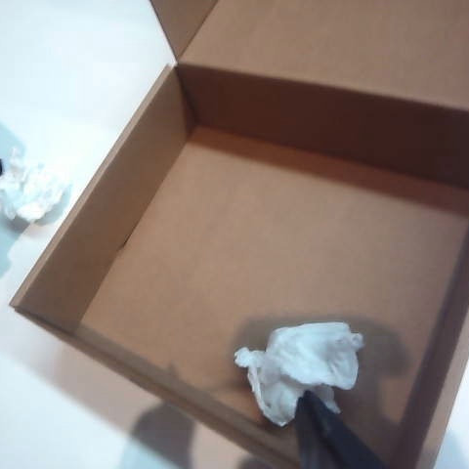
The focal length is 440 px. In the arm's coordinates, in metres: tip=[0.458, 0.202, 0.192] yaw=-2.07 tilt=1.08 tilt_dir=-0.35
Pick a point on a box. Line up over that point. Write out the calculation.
Box: at (291, 180)
Spot straight below the gripper: (230, 446)
Gap right in the image ~ 0.040 m
Gap up in the image ~ 0.160 m
Image right, in the arm's axes = (cos(yaw), sin(yaw)) = (cos(-2.07), sin(-2.07)) = (-0.479, -0.878)
Image up, in the arm's axes = (-sin(yaw), cos(yaw)) = (0.878, -0.479)
Move = gap right * image right + gap up * image up = 0.040 * (-0.479, -0.878) + 0.160 * (0.878, -0.479) = (0.121, -0.112) m
New position = tip + move = (0.458, 0.202) + (0.121, -0.112) = (0.579, 0.090) m
Length of the move = sqrt(0.121**2 + (-0.112)**2) = 0.165 m
Already lined up (within 0.02 m)? 0.165 >= 0.02, so no
